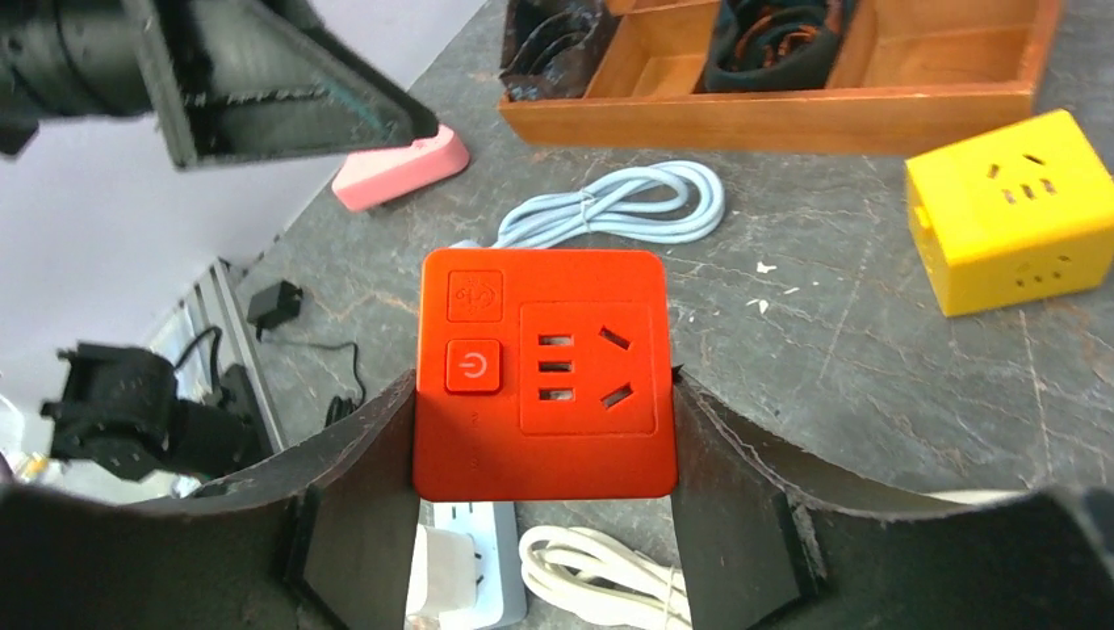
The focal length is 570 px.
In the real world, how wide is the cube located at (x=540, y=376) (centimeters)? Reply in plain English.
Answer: A gripper closing on the cube located at (x=540, y=376) needs an opening of about 5.8 cm.
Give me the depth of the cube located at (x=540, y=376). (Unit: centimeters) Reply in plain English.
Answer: Seen from the camera, the cube located at (x=540, y=376) lies at a depth of 12.8 cm.
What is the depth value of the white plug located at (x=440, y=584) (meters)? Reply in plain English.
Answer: In this image, the depth of the white plug located at (x=440, y=584) is roughly 0.289 m.
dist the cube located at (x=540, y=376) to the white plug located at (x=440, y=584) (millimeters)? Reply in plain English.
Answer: Taking depth into account, the cube located at (x=540, y=376) and the white plug located at (x=440, y=584) are 210 mm apart.
